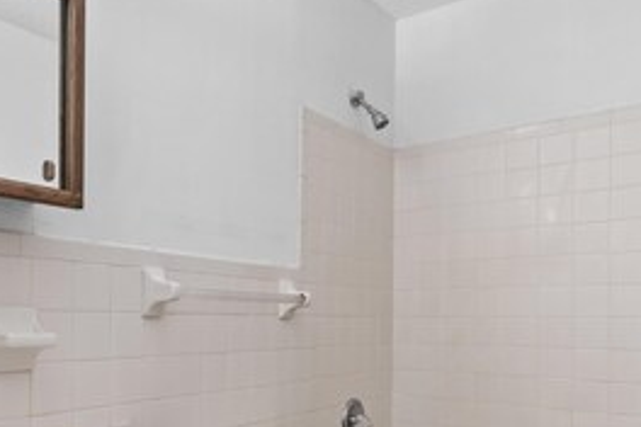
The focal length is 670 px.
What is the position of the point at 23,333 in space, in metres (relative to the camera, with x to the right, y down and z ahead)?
(-0.58, 0.23, 1.20)

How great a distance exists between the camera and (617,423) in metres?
2.43

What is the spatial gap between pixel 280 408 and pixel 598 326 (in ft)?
3.76

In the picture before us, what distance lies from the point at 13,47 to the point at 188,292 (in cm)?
73

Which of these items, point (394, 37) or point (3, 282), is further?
point (394, 37)

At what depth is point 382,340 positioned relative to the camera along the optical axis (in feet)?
9.04

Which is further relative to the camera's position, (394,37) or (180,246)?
(394,37)

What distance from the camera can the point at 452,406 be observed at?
2.69 meters

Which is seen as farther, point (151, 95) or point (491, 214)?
point (491, 214)

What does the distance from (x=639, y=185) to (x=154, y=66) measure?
167 cm

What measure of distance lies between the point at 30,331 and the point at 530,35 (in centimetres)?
218

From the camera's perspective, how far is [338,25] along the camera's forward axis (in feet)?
8.53

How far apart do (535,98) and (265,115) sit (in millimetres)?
1089

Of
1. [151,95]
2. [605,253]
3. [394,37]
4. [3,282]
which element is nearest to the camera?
[3,282]

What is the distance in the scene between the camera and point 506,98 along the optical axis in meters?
2.79

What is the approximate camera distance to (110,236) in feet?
4.97

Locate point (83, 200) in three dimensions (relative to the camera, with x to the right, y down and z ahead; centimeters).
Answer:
(-52, -3, 142)

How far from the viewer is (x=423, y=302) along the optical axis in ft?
9.21

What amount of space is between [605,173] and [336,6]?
1088 millimetres

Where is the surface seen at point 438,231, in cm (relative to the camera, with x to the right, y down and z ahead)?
(43, 9, 283)

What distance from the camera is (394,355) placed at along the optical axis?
9.25 feet

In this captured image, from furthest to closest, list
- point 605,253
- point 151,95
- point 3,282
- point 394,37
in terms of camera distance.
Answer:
point 394,37 > point 605,253 > point 151,95 > point 3,282

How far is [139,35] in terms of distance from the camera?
1681 millimetres
